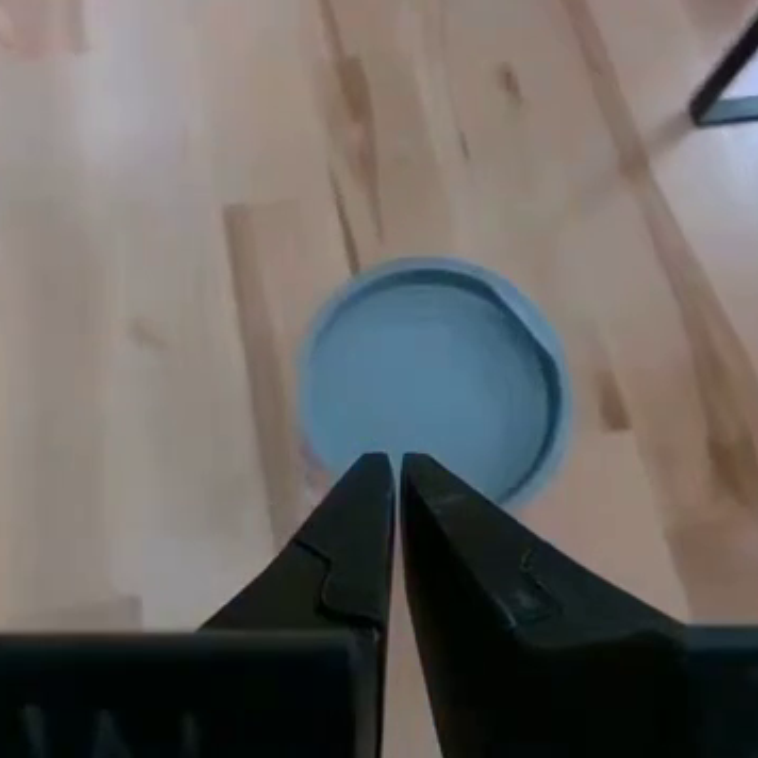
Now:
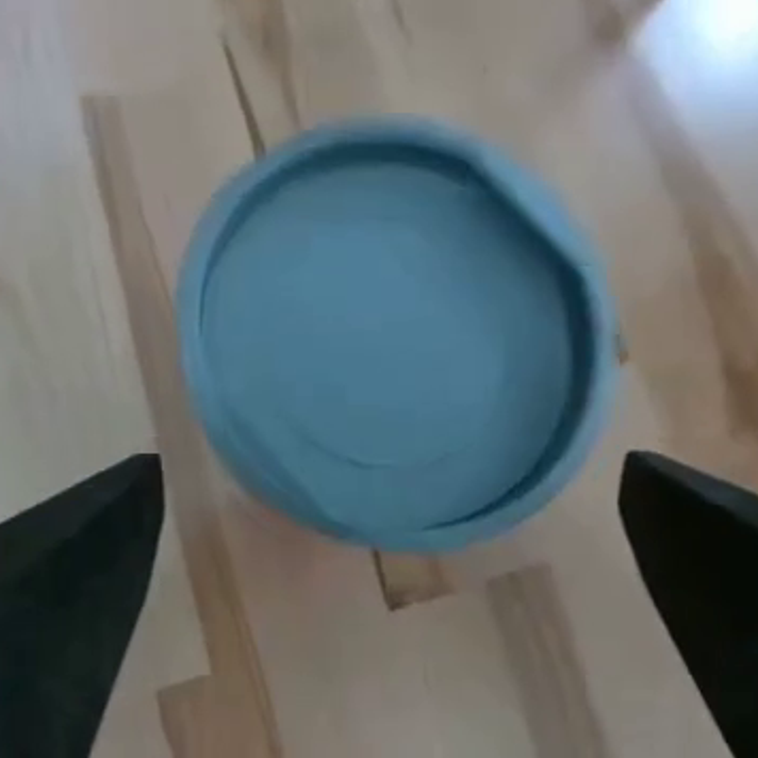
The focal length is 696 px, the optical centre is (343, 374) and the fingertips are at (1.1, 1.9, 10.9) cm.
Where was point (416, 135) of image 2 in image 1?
[455, 267]
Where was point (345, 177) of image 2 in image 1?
[406, 293]
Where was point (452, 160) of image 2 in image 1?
[478, 284]
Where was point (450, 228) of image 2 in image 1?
[473, 331]
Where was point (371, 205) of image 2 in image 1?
[422, 312]
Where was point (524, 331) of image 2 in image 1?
[517, 401]
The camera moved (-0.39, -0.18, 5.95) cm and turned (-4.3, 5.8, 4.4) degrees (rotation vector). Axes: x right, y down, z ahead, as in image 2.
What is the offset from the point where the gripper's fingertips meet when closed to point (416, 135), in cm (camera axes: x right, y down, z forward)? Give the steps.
Match in image 1: (455, 267)
Lens distortion: small
With the camera's turn undone = (455, 267) rotated by (4.3, -5.8, -4.4) degrees = (374, 209)
Shift in y = 209 - 135 = 74 px
Pixels from centre = 209 - 374 = -165 px
Depth = (focal length * move down - pixels from centre * move ahead) / shift = (696 * (-0.18) - (-165) * 5.95) / 74 = (-125.28 - (-981.75)) / 74 = 856.47 / 74 = 11.6 cm
Right of the camera = (x - centre x) * depth / focal length = (416 - 343) * 11.6 / 696 = 1.2 cm
Down from the camera = (y - centre y) * depth / focal length = (135 - 374) * 11.6 / 696 = -4.0 cm
From the fingertips = (right, down, depth) - fingertips = (1.2, -4.0, 11.6) - (1.1, 1.9, 10.9) = (0.1, -5.9, 0.7) cm
Between the fingers? no
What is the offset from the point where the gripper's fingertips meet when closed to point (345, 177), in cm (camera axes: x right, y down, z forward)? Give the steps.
Match in image 1: (406, 293)
Lens distortion: small
With the camera's turn undone = (406, 293) rotated by (4.3, -5.8, -4.4) degrees = (327, 238)
Shift in y = 238 - 177 = 61 px
Pixels from centre = 238 - 374 = -136 px
Depth = (focal length * move down - pixels from centre * move ahead) / shift = (696 * (-0.18) - (-136) * 5.95) / 61 = (-125.28 - (-809.2)) / 61 = 683.92 / 61 = 11.2 cm
Right of the camera = (x - centre x) * depth / focal length = (345 - 343) * 11.2 / 696 = 0.0 cm
Down from the camera = (y - centre y) * depth / focal length = (177 - 374) * 11.2 / 696 = -3.2 cm
From the fingertips = (right, down, depth) - fingertips = (0.0, -3.2, 11.2) - (1.1, 1.9, 10.9) = (-1.1, -5.1, 0.3) cm
Between the fingers? no
